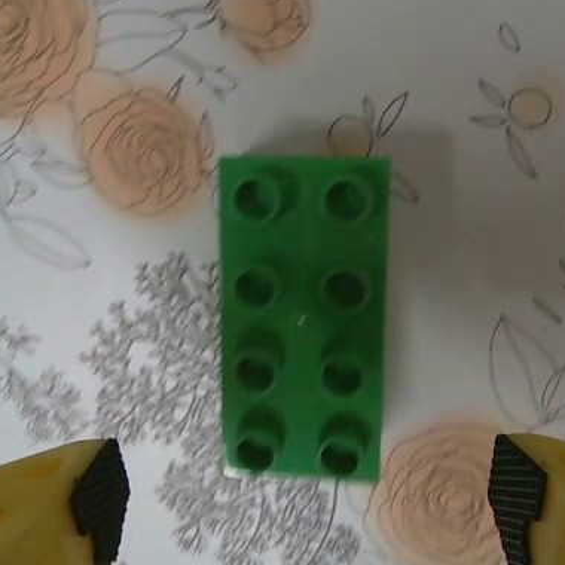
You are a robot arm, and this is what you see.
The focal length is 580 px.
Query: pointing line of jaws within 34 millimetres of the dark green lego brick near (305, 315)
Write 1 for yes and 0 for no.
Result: 1
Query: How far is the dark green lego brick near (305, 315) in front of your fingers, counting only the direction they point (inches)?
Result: Approx. 0.9 inches.
